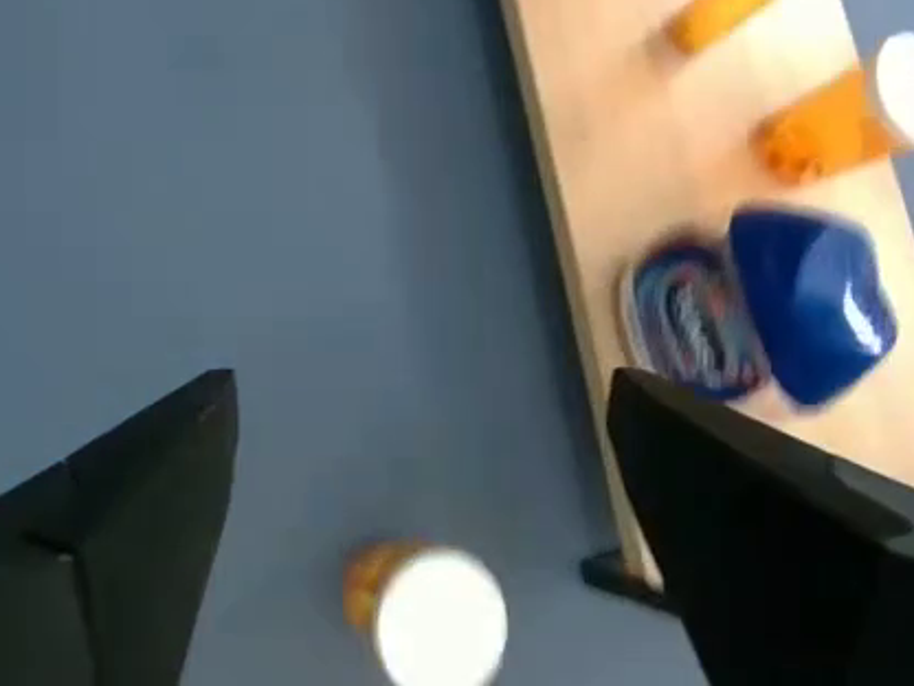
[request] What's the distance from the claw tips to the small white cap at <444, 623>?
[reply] 15.7cm
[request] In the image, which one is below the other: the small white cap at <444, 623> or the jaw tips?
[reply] the small white cap at <444, 623>
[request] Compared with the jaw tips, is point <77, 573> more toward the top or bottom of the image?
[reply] bottom
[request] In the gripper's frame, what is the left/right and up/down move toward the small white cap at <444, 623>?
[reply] 1.2cm to the right, 13.1cm down
